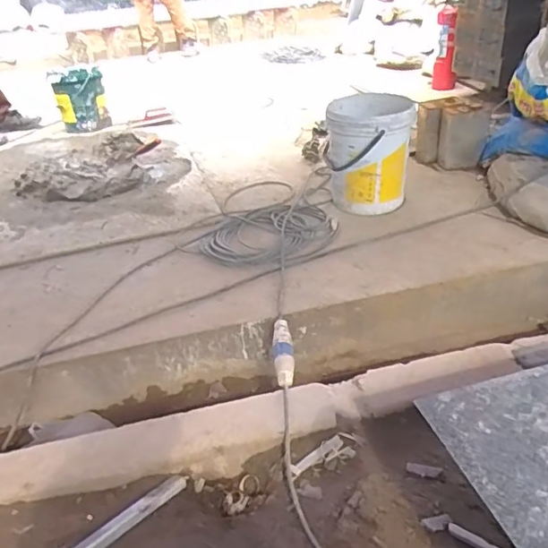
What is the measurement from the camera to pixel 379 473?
1.009m

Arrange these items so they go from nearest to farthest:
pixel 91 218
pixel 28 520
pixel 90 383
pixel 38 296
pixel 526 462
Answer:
pixel 526 462 → pixel 28 520 → pixel 90 383 → pixel 38 296 → pixel 91 218

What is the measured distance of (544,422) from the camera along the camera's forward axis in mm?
807

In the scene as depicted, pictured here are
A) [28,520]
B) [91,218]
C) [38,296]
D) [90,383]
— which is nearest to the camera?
[28,520]

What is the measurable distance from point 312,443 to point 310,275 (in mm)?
631

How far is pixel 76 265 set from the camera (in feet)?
5.816

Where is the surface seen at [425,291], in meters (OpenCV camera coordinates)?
(0.438, 0.050, 1.524)

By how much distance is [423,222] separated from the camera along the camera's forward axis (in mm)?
1826

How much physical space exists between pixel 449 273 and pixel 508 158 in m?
0.800

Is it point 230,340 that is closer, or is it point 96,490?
point 96,490

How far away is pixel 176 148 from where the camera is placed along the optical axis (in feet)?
8.883

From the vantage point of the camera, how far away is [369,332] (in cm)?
154.0

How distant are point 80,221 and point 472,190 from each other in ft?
4.927

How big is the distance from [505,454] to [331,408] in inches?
16.42

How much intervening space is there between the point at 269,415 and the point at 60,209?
1442 millimetres

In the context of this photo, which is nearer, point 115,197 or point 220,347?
point 220,347

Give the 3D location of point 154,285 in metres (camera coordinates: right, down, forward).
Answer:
(-0.374, 0.035, 1.650)

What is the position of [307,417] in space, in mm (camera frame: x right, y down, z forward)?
(70, 299, 1098)

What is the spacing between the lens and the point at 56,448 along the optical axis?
107.1cm

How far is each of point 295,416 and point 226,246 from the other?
2.617ft

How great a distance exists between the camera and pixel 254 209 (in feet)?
6.620

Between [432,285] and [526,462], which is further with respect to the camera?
[432,285]

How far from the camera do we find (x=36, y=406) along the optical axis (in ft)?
4.673
